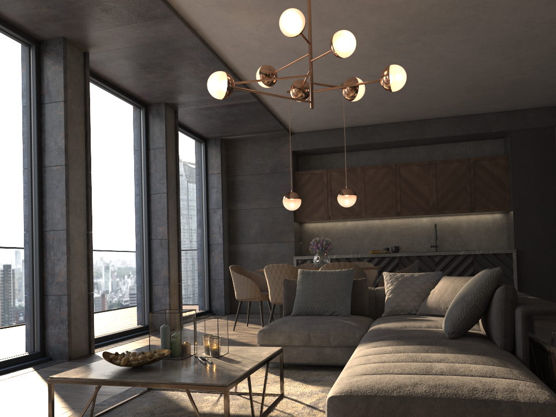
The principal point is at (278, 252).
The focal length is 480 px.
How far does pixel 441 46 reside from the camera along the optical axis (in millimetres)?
5013

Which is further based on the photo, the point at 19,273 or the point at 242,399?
the point at 19,273

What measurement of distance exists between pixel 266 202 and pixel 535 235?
421cm

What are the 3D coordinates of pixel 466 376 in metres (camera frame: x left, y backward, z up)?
(-0.75, -1.92, -0.50)

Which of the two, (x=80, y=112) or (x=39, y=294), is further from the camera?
(x=80, y=112)

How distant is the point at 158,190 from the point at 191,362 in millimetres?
4143

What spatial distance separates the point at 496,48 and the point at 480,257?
321 centimetres

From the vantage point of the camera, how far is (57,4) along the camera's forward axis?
3.92m

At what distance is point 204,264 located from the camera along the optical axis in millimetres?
8092

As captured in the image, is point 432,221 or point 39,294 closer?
point 39,294

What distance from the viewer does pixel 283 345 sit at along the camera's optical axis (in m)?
3.68

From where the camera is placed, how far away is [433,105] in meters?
6.89

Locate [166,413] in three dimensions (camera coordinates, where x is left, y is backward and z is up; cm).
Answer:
(62, -266, -89)

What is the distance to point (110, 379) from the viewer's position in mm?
2231

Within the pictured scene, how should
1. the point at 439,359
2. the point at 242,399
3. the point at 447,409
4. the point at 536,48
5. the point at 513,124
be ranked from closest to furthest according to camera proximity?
the point at 447,409 → the point at 439,359 → the point at 242,399 → the point at 536,48 → the point at 513,124

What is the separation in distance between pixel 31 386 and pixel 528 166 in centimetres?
701

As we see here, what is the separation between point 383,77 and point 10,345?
3.77m

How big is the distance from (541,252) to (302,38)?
15.8 feet

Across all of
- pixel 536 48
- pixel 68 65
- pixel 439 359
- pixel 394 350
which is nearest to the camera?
pixel 439 359

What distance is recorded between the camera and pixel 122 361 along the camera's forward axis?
2339mm

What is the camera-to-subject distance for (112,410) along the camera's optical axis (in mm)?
2749

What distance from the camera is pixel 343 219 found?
8.09 metres

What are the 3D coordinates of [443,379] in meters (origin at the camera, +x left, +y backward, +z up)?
(-0.64, -1.85, -0.49)
